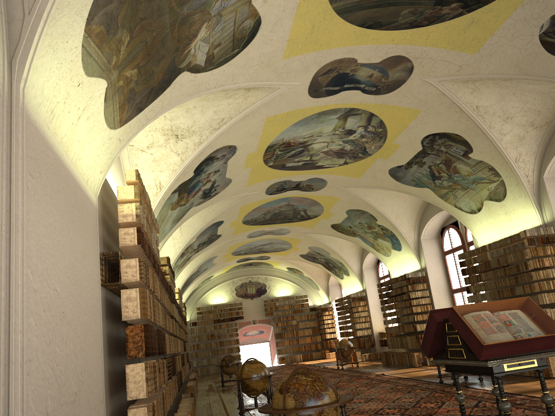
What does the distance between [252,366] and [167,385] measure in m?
2.66

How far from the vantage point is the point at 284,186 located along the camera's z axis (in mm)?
18505

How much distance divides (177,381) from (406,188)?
1021cm

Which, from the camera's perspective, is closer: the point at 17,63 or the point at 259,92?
the point at 17,63

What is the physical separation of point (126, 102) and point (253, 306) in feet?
102

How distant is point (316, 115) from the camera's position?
12842mm

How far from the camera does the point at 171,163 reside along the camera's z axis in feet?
37.4

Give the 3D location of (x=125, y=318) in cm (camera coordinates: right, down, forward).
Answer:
(-227, 150, 716)

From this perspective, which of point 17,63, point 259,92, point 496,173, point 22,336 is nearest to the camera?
point 22,336

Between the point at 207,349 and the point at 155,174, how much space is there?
2641cm

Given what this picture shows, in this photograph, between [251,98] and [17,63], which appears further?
[251,98]

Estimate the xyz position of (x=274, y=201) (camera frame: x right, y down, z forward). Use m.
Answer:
(-0.13, -0.69, 20.33)

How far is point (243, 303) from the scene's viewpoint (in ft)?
121

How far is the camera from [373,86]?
11738 millimetres

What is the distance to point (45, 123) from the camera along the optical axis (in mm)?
4767

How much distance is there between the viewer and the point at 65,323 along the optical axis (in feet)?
15.9

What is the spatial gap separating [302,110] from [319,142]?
2.51 meters

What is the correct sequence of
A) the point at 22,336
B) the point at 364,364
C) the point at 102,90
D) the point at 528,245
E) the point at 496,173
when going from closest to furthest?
the point at 22,336 → the point at 102,90 → the point at 528,245 → the point at 496,173 → the point at 364,364

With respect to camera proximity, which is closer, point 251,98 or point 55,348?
point 55,348

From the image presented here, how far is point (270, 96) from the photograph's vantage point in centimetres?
1093

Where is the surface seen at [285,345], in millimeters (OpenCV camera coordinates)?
(581, 9451, 35541)

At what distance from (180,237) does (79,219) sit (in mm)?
13097

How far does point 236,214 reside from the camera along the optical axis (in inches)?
802
